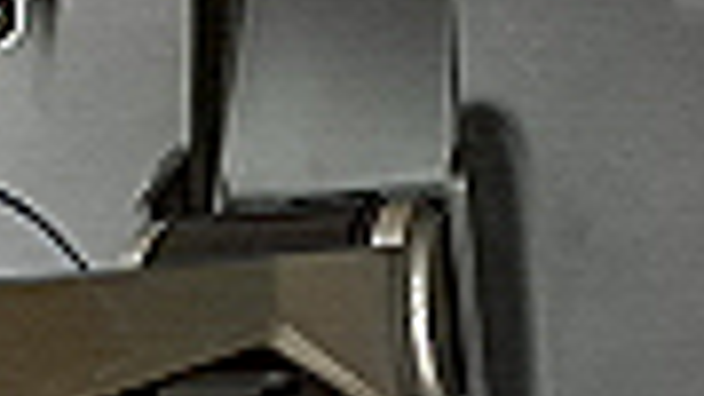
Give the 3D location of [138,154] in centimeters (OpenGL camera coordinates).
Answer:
(-14.9, 3.1, -51.6)

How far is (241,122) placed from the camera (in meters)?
0.509

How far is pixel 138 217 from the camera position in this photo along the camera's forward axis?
19.68 inches

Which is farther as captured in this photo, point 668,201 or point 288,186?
point 288,186

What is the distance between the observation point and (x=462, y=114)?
0.408m

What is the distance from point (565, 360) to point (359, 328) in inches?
5.31

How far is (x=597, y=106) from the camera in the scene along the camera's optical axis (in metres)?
0.380

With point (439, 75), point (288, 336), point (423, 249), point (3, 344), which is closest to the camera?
point (3, 344)

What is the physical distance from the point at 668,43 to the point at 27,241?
0.459 metres

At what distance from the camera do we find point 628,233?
365 mm

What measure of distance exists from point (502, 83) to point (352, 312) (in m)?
0.180

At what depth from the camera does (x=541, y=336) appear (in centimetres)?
37.2

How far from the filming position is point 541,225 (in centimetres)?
38.1

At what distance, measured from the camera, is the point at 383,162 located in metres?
0.454

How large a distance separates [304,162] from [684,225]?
244mm

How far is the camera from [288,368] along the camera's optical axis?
0.839 ft

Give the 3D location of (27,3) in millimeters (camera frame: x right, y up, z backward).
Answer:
(-242, 146, -559)

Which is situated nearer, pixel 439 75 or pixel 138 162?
pixel 439 75

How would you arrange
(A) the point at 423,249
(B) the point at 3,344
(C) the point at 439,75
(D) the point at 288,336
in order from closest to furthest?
1. (B) the point at 3,344
2. (D) the point at 288,336
3. (A) the point at 423,249
4. (C) the point at 439,75

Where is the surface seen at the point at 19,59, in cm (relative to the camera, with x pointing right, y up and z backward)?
(-25.0, 10.5, -56.4)

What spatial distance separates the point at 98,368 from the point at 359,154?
0.311 metres

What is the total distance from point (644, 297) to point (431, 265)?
0.369 feet
